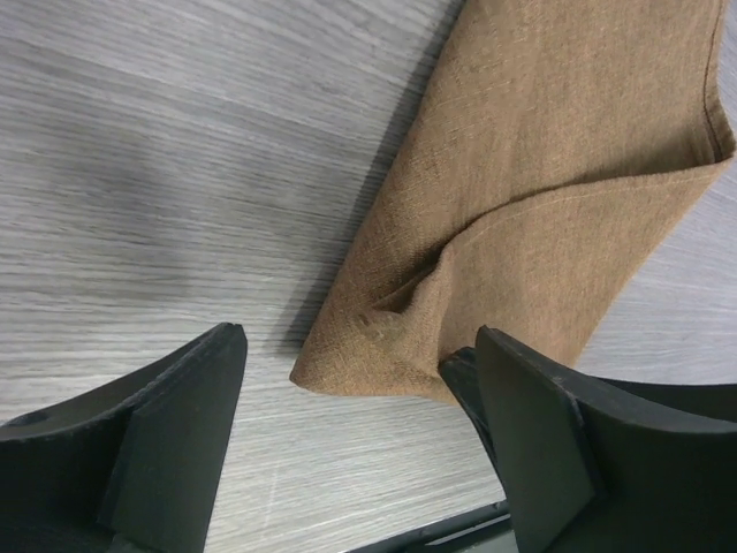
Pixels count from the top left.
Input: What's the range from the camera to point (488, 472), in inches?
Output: 13.2 inches
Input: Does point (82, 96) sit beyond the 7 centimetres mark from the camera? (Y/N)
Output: Y
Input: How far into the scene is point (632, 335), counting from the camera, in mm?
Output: 388 millimetres
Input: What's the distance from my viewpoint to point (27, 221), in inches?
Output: 5.2 inches
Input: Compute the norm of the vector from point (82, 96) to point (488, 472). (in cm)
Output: 33.4 centimetres
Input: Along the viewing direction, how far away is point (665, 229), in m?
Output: 0.302 metres
